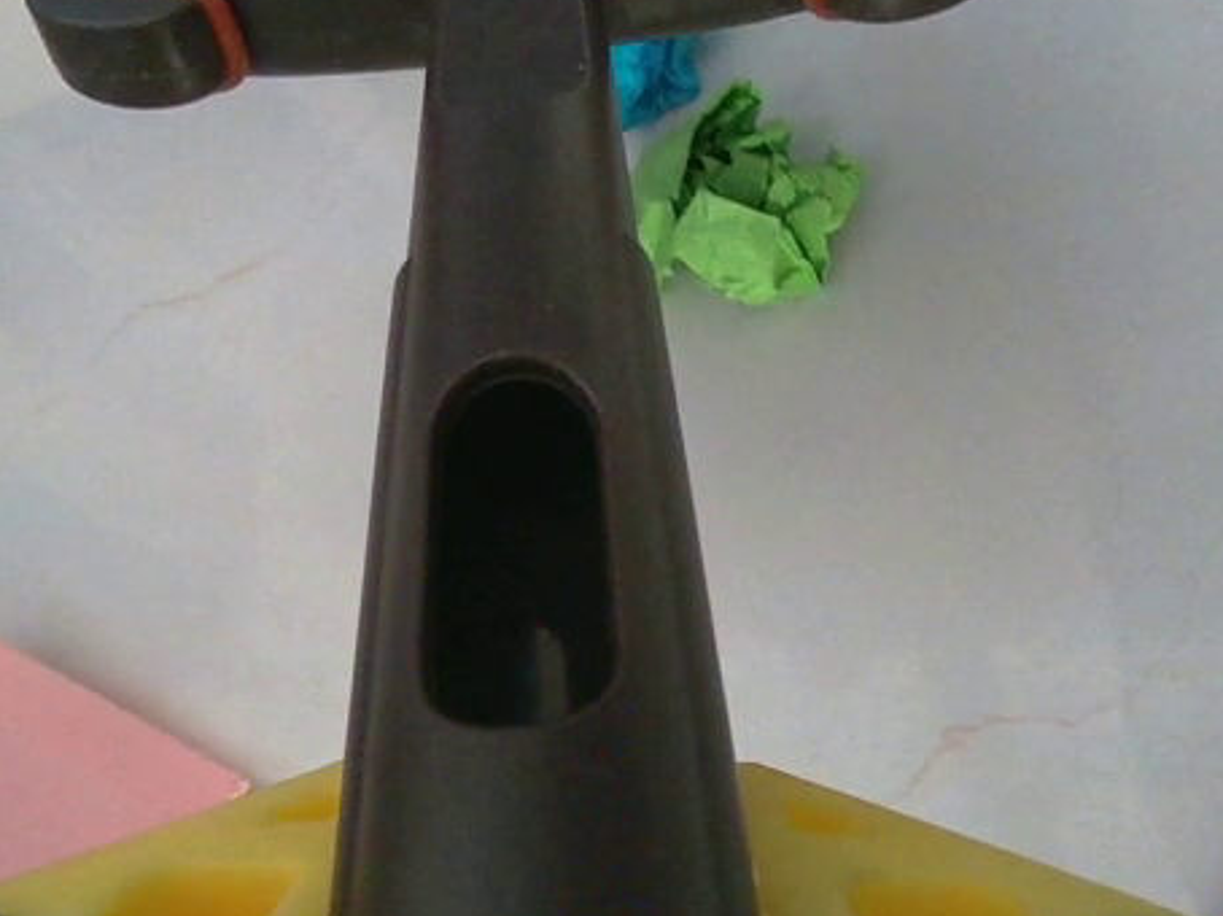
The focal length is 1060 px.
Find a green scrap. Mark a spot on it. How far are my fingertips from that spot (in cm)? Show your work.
Where the fingertips would meet: at (567, 812), depth ≈ 9.4 cm
Green scrap: at (728, 206), depth ≈ 24.0 cm
Forward = object depth - fingertip depth = 24.0 - 9.4 = 14.6 cm
Right of the fingertips ≈ 3.9 cm
Down from the fingertips ≈ -8.5 cm
Total distance = √(forward² + right² + down²) = √(14.6² + 3.9² + (-8.5)²) = 17.3 cm
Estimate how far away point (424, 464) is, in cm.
7.1
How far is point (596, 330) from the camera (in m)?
0.08
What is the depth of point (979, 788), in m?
0.19
